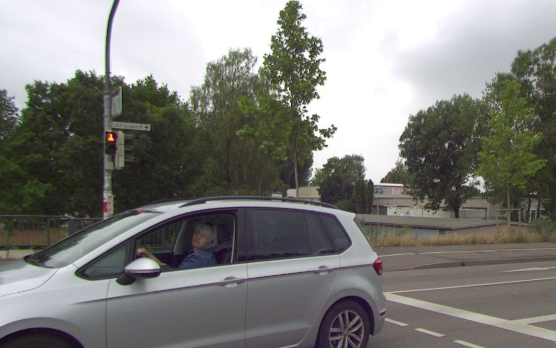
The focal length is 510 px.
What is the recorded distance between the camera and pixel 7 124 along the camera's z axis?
137 feet

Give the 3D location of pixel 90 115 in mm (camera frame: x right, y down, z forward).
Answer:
(-13382, -3966, 38932)

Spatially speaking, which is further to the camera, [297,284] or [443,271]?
[443,271]

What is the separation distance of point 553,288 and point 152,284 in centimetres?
871

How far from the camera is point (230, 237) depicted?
15.6 feet

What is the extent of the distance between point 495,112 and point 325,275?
21.9 metres

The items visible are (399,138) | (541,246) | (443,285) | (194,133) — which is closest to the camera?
(443,285)

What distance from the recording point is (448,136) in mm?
49720

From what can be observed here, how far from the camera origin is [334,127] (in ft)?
62.1

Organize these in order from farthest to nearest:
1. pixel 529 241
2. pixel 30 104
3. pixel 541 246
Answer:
pixel 30 104, pixel 529 241, pixel 541 246

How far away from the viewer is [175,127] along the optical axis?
4461 cm

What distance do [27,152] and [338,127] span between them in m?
26.4

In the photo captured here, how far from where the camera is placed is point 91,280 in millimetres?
3814

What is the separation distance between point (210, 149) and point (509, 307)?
40.8 m

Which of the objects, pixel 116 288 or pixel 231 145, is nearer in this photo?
pixel 116 288

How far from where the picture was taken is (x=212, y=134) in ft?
136

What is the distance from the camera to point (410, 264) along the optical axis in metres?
13.8

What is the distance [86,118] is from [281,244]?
37502 millimetres

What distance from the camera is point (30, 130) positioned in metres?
39.6

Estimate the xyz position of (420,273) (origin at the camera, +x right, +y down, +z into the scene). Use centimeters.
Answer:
(351, 237, 1224)

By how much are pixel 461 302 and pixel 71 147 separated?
33.2m

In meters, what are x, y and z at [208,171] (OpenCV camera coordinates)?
(-5.65, -0.19, 43.03)

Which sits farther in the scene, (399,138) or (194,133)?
(399,138)
